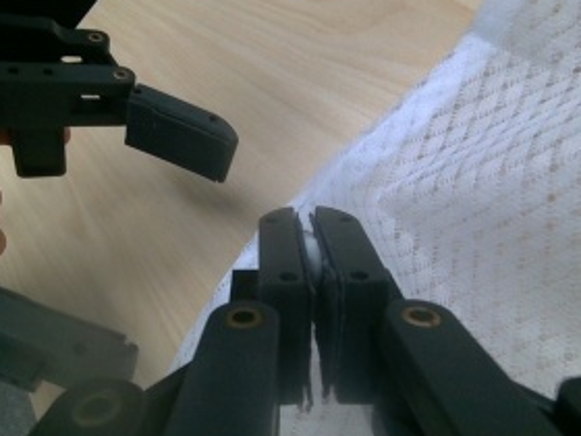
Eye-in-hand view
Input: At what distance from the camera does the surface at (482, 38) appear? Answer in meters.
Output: approximately 0.152 meters
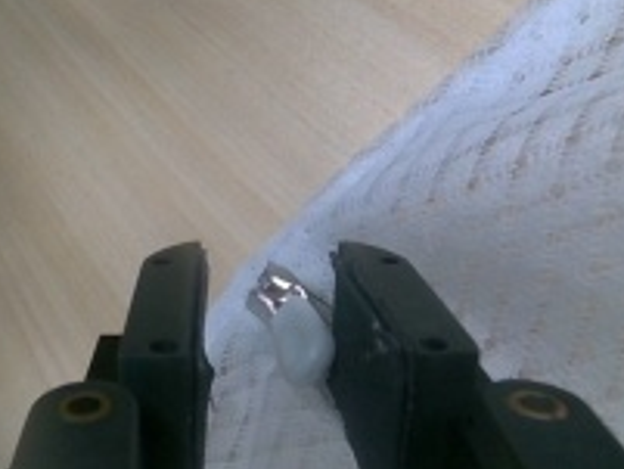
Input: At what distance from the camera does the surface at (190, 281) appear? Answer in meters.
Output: approximately 0.090 meters
